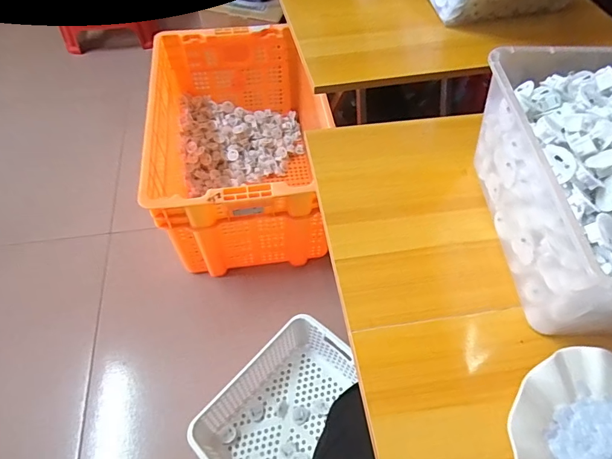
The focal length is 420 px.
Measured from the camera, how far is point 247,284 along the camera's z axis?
3.304ft

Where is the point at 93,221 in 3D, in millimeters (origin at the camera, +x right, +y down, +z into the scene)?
(-559, -21, 1097)

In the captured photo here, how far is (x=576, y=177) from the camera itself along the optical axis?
352 mm

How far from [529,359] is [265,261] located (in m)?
0.697

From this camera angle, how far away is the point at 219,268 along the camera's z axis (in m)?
0.995

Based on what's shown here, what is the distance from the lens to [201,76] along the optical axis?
1.150m

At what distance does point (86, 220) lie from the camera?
1.093 m

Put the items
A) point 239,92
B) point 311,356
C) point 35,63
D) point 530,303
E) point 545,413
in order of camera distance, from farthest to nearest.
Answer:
point 35,63 → point 239,92 → point 311,356 → point 530,303 → point 545,413

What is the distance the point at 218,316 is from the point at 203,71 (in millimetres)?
660

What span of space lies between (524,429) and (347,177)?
320mm

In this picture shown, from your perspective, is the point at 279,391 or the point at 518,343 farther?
the point at 279,391

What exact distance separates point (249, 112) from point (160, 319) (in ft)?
2.124

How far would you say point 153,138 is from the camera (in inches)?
33.99

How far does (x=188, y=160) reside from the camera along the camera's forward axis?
113.0cm

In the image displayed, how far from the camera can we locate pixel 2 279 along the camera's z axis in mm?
982

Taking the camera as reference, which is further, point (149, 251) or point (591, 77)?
point (149, 251)

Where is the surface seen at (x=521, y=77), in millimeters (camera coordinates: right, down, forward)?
(247, -175, 479)

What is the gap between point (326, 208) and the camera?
0.499 meters

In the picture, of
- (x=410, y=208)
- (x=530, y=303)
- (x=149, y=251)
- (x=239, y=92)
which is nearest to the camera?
(x=530, y=303)

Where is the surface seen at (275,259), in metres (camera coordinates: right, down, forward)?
(-0.075, 0.073, 1.023)

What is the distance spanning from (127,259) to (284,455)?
589 millimetres

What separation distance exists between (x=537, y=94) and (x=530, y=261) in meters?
0.189

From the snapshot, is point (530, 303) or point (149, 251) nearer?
point (530, 303)
